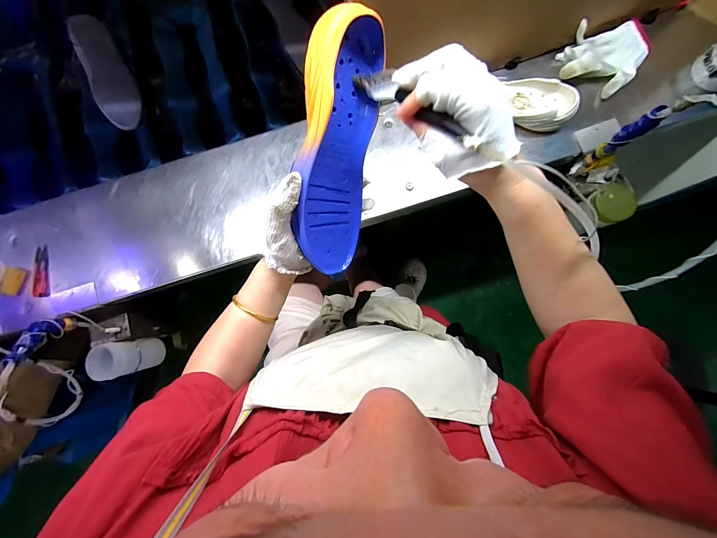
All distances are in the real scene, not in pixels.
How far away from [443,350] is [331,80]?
0.271 m

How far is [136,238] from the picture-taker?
60.3 cm

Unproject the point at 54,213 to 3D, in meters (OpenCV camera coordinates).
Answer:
(-0.620, -0.112, 0.614)

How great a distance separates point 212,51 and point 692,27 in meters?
1.028

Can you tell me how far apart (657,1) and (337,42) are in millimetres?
744

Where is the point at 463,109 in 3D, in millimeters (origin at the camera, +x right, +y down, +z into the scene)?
(83, -127, 239)

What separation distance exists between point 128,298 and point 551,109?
0.877 meters

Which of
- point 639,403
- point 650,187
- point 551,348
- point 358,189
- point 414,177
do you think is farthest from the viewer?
point 650,187

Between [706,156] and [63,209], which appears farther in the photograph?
[706,156]

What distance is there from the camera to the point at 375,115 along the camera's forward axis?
33.3 cm

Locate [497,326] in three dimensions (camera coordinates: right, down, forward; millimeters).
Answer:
(568, 234, 1233)

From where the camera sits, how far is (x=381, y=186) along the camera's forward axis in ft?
1.968

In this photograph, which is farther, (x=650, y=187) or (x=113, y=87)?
(x=650, y=187)

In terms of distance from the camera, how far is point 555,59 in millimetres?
611

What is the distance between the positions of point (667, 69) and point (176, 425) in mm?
1071

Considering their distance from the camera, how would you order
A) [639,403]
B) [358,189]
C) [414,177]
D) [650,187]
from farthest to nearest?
[650,187], [414,177], [358,189], [639,403]

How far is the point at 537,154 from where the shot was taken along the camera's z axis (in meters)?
0.577

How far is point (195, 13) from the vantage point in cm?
68.9

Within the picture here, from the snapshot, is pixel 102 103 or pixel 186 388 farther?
pixel 102 103

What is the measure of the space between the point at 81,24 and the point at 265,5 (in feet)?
1.202

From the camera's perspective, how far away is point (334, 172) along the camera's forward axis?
1.116 ft

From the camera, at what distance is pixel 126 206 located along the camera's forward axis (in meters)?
0.611

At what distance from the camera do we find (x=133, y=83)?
0.651 meters
